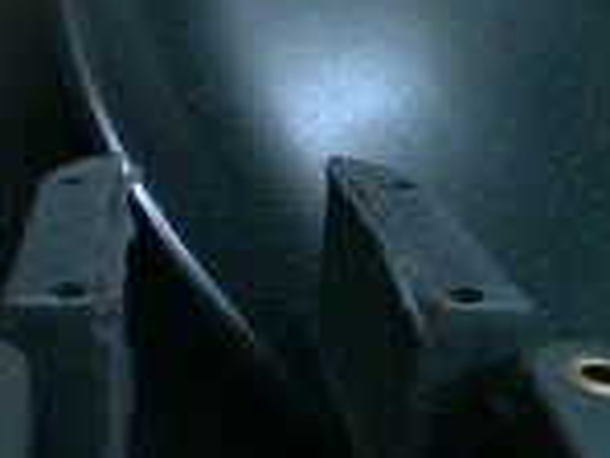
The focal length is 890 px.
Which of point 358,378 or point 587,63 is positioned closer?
point 358,378

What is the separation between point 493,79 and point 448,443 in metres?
0.124

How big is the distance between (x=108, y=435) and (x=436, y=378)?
2.8cm

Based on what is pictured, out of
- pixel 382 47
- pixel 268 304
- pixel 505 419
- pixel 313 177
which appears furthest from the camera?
pixel 382 47

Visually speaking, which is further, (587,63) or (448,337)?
(587,63)

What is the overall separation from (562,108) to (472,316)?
0.418 feet

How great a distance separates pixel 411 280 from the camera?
7.9cm

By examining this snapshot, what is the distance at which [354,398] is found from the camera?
0.287 ft

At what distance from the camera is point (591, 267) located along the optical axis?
17.3cm

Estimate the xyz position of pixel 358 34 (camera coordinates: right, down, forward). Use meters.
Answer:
(0.010, -0.039, 0.179)

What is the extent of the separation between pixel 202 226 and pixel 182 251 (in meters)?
0.017

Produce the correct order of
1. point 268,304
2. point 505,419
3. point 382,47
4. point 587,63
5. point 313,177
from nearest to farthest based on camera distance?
point 505,419
point 268,304
point 313,177
point 382,47
point 587,63

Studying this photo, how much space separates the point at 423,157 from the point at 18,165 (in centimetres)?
8.3

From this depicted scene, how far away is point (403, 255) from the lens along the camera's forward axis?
0.272 ft

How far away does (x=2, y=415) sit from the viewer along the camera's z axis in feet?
0.206

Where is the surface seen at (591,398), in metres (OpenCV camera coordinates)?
(0.021, 0.012, 0.071)

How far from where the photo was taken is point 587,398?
7.1 centimetres

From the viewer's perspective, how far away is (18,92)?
12.0cm

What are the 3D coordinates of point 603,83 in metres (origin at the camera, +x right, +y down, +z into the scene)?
(0.062, -0.031, 0.202)

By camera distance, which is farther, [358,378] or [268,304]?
[268,304]

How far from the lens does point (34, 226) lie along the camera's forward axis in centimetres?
8.4

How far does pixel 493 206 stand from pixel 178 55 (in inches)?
2.55

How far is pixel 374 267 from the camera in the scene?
3.34 inches
